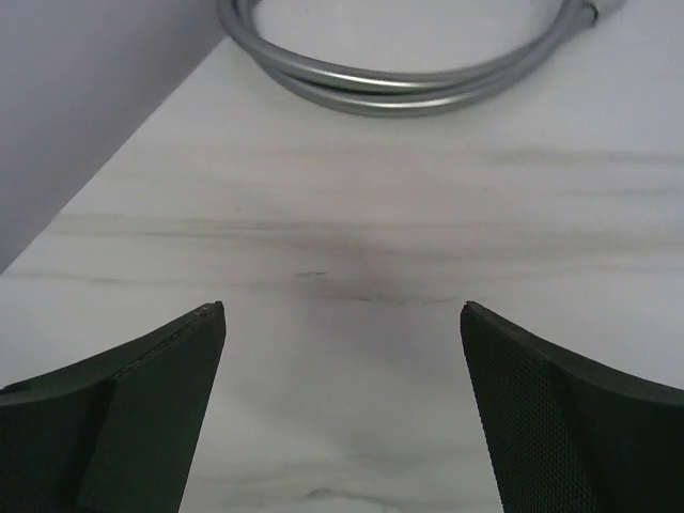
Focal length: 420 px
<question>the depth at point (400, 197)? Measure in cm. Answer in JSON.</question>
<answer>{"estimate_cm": 25.5}</answer>
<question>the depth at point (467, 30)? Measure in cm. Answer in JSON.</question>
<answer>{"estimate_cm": 32.6}</answer>
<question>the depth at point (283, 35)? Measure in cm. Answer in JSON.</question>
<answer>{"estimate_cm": 33.4}</answer>
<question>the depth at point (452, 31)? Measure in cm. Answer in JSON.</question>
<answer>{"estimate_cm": 32.7}</answer>
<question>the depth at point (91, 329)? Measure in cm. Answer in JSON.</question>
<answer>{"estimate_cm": 22.4}</answer>
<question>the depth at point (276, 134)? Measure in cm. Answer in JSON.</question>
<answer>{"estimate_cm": 28.3}</answer>
